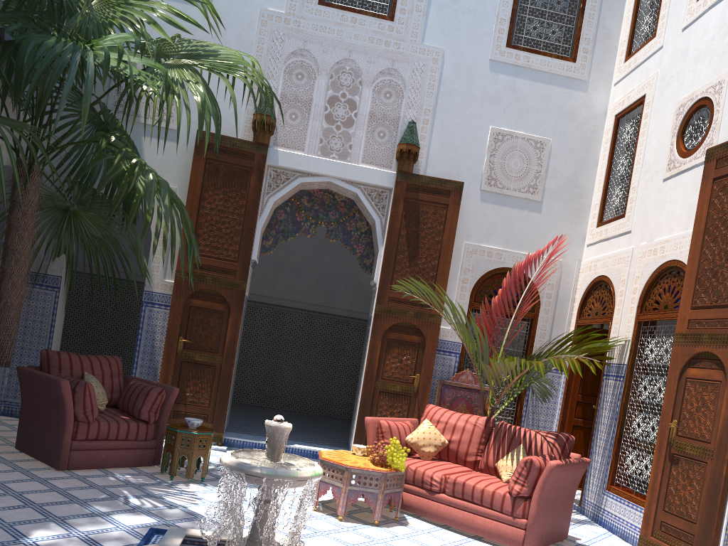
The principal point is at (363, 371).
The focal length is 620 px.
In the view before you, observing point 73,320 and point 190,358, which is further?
point 73,320

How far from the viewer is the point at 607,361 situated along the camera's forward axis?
481 centimetres

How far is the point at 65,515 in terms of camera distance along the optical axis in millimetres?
2894

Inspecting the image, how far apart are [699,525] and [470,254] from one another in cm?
288

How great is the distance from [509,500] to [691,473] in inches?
41.2

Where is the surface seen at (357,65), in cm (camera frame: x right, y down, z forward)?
(-5, -257, 522)

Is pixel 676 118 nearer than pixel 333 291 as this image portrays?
Yes

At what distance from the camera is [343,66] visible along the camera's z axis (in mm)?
5211

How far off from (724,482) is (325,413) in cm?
539

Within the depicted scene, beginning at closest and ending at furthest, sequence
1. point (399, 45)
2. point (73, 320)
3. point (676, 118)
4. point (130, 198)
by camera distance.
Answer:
point (676, 118)
point (130, 198)
point (399, 45)
point (73, 320)

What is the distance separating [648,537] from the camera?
149 inches

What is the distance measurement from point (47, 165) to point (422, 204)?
305 cm

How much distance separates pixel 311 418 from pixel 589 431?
3.40 m

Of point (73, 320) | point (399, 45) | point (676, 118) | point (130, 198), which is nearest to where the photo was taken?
point (676, 118)

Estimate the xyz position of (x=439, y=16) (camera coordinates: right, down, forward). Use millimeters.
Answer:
(643, -3013, 5289)

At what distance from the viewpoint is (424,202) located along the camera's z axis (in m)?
5.25

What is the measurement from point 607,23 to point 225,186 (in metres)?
3.63

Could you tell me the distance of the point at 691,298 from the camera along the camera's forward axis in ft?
12.2

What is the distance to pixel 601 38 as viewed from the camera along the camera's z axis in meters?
5.46

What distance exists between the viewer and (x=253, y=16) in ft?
16.8

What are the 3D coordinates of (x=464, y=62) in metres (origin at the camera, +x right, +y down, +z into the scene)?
(0.86, -2.65, 5.33)

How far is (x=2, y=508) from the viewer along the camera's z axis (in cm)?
285

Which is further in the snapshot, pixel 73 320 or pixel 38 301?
pixel 73 320
